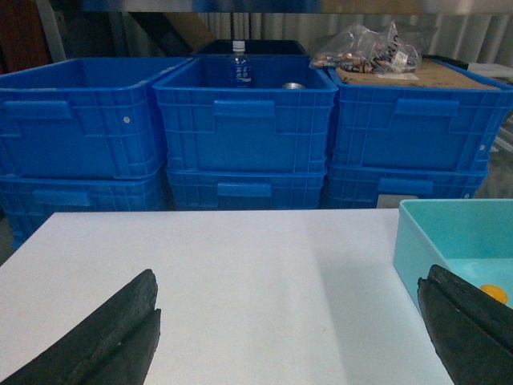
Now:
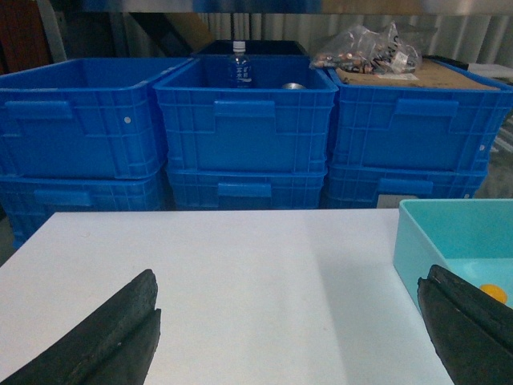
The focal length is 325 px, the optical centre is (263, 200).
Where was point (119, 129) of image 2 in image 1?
[118, 129]
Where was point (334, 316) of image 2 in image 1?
[334, 316]
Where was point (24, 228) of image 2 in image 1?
[23, 229]
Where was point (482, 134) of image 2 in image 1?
[482, 134]
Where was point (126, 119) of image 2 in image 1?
[125, 119]
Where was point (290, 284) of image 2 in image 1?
[290, 284]
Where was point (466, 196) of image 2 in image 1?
[466, 195]
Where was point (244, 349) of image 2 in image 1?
[243, 349]
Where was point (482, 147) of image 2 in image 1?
[482, 147]
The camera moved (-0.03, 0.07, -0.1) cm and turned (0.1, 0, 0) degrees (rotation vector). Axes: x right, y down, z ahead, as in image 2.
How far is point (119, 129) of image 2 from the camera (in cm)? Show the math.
Match in image 1: (118, 129)
Lens distortion: small
With the camera's turn undone = (118, 129) rotated by (-0.1, 0, 0) degrees = (118, 130)
Parallax in x = 118 − 119 = -1 px, too small to triangulate
Estimated depth ≈ 53.1 cm
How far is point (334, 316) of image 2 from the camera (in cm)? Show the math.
Match in image 1: (334, 316)
Lens distortion: small
With the camera's turn undone = (334, 316) rotated by (-0.1, 0, 0) degrees = (334, 317)
Parallax in y = 317 − 316 = 1 px, too small to triangulate
Estimated depth ≈ 39.3 cm
